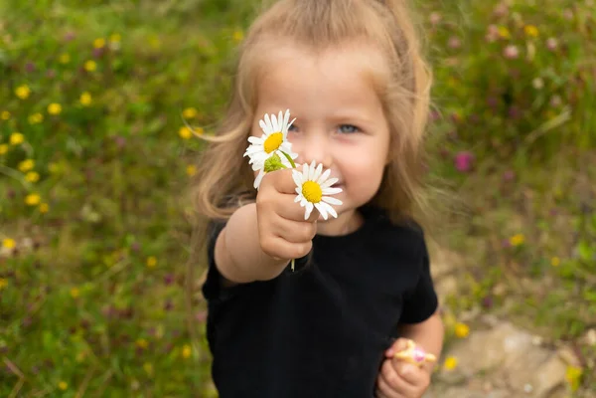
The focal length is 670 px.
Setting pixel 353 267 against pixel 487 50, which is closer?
pixel 353 267

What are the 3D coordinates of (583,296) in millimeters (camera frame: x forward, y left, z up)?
(2369, -1003, -340)

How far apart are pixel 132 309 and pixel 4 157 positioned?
0.89m

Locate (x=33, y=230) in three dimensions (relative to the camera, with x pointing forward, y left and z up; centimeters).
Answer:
(245, 96, -11)

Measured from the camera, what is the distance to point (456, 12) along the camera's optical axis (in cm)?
302

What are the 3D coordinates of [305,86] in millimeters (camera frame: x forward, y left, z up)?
(1285, -14, 215)

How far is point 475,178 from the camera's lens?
2.73 metres

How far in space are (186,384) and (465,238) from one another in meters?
1.19

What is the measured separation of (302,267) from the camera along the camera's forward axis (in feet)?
3.87

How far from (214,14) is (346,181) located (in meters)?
2.51

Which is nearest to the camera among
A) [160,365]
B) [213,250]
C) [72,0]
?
[213,250]

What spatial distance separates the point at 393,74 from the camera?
144 cm

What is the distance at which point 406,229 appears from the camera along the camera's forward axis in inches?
63.1

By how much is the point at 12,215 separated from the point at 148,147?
59 cm

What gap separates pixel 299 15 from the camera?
4.56 ft

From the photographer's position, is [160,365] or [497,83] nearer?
[160,365]

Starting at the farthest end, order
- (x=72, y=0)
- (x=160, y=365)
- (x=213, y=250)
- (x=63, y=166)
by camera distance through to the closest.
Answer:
(x=72, y=0) → (x=63, y=166) → (x=160, y=365) → (x=213, y=250)

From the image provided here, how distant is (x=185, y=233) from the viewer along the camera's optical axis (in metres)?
2.54

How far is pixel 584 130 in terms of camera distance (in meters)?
2.76

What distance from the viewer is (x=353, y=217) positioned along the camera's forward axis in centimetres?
159

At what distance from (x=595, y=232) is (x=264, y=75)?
172cm

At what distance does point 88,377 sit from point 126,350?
5.5 inches

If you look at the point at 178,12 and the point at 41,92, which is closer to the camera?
the point at 41,92
